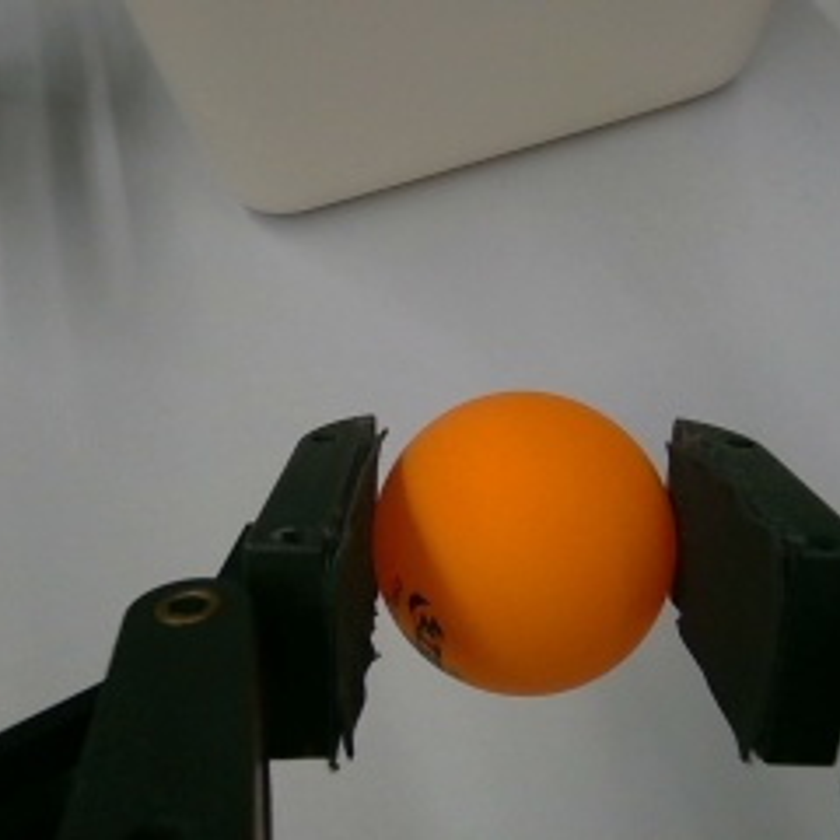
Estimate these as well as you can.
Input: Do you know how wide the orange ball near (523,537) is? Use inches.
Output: approximately 1.3 in
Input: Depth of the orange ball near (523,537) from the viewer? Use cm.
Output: approximately 7.2 cm
